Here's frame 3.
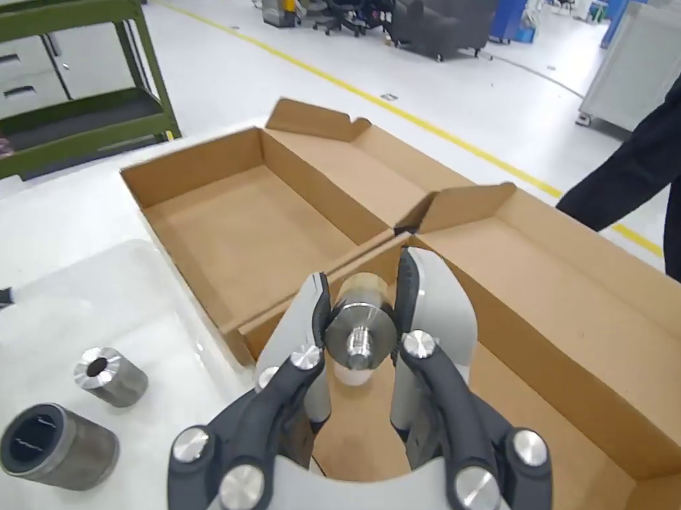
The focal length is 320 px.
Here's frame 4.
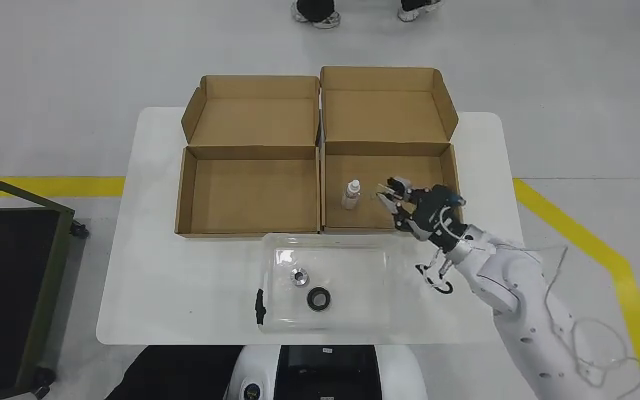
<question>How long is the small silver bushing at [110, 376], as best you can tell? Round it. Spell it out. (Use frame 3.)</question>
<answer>Six centimetres</answer>
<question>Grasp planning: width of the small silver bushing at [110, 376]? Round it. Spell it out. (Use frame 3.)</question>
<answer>Four centimetres</answer>
